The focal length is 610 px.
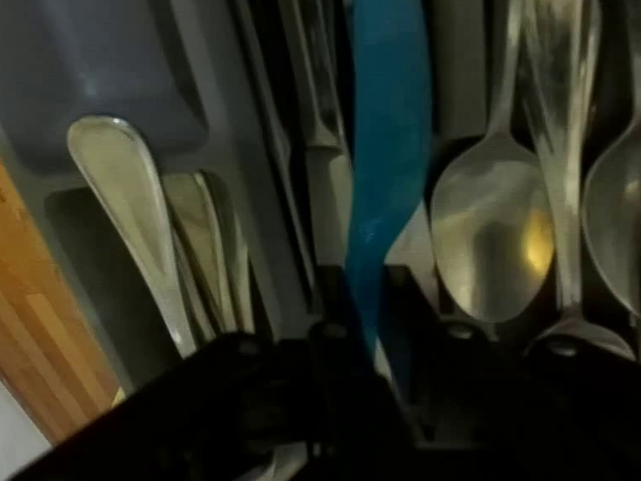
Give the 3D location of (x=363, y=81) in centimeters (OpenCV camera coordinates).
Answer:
(1.0, -3.8, 14.8)

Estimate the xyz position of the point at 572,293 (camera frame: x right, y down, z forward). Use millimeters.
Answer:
(85, 18, 221)

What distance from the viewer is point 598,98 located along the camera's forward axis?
19.3 cm

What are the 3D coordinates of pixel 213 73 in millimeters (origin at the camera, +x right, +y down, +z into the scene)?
(-28, -43, 156)

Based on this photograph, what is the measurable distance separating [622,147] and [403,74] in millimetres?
84

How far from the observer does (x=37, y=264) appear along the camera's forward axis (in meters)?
1.504

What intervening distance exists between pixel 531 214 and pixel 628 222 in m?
0.027

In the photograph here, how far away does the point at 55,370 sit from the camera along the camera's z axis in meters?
1.750

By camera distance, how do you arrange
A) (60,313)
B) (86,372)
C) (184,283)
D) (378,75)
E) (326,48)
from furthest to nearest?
(86,372) > (60,313) > (184,283) > (326,48) > (378,75)

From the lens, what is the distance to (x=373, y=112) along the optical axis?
0.151m

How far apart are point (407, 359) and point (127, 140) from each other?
9.1cm

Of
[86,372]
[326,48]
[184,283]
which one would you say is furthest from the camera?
[86,372]

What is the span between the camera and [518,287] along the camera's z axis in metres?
0.220

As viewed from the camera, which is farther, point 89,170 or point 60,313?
point 60,313

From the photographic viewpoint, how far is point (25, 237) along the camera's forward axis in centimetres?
145.7

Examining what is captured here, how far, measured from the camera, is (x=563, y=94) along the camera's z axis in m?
0.189

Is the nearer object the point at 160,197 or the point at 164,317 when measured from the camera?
the point at 160,197

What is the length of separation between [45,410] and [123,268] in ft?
6.273

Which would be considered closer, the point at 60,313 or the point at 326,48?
the point at 326,48

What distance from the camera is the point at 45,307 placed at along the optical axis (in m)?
1.596

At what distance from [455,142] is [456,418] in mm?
109

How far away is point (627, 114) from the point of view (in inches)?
7.60

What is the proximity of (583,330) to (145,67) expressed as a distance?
6.93 inches
